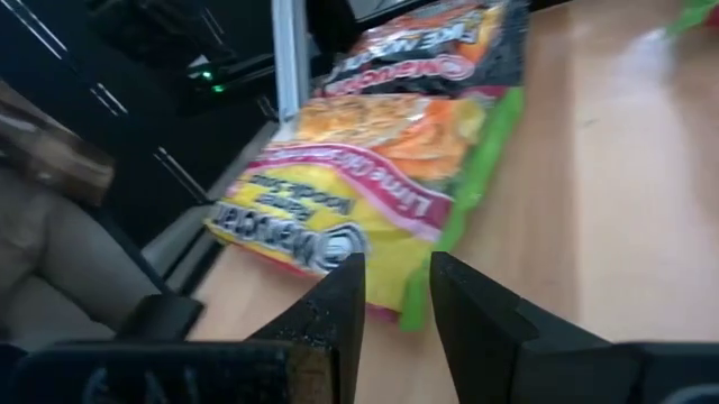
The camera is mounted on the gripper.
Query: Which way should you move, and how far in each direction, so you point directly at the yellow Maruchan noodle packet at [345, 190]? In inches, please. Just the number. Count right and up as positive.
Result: [-0.7, 0.4]
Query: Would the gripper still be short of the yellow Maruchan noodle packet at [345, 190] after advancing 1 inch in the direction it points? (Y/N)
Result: Y
